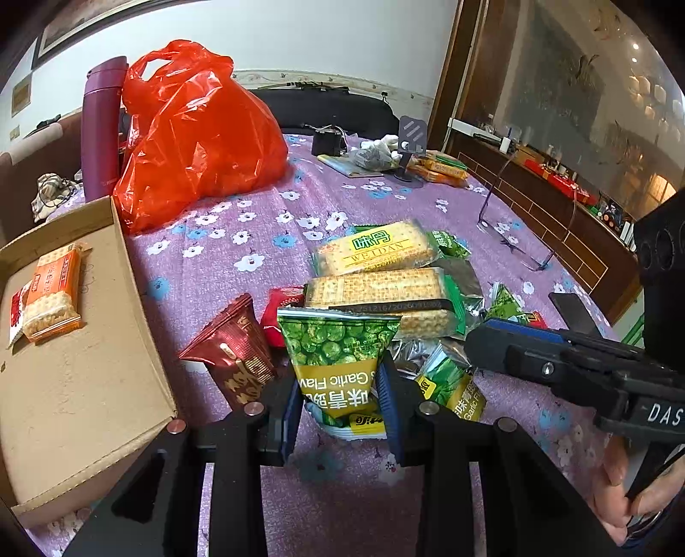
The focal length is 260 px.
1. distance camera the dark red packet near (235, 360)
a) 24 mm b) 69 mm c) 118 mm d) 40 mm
c
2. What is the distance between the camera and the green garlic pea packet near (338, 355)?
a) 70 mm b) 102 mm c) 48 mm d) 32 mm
b
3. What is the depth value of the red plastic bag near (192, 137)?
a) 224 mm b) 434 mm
a
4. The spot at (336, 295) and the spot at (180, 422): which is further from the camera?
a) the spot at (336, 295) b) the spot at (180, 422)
a
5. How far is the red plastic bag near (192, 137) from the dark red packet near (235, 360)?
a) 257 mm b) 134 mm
a
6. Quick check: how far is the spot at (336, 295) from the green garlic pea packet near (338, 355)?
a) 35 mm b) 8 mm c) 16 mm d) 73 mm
d
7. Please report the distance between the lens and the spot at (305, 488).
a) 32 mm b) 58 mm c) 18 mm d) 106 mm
d
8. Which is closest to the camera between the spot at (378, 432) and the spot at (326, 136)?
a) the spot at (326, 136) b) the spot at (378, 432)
b
